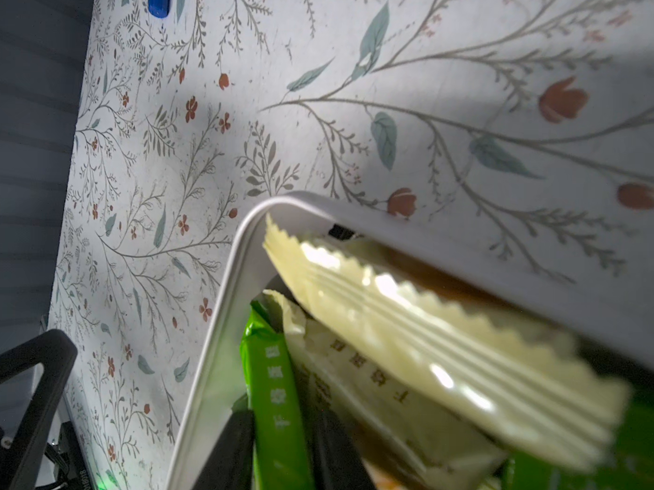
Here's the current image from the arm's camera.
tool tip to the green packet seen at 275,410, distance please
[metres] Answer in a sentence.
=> The green packet seen at 275,410 is located 0.012 metres from the end effector's fingertips.
